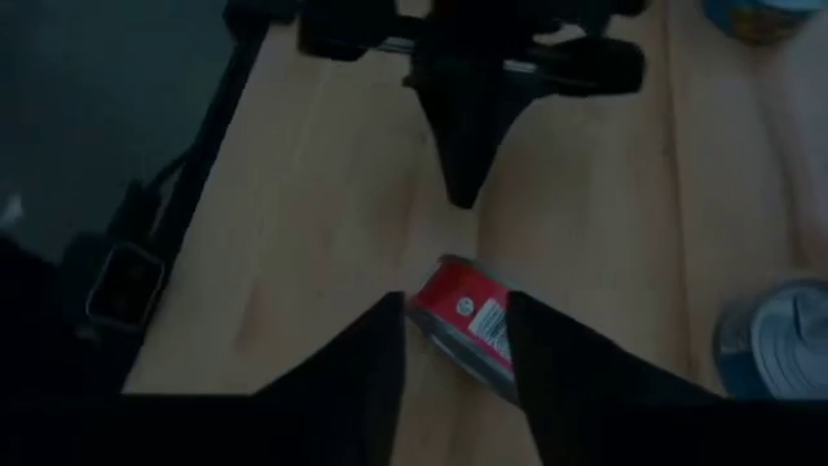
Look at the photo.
The horizontal offset in the image from the tool tip to the can at (x=771, y=330) is 18.5 cm to the right.
In the end effector's own frame, reaching the teal tin at (x=760, y=21) takes a move of 26.6 cm to the right, 9.9 cm up and 27.9 cm forward.
In the tool frame, the can at (x=771, y=330)'s up/down displacement from the approach line is 7.4 cm down.
In this image, the depth of the can at (x=771, y=330) is roughly 22.8 cm.
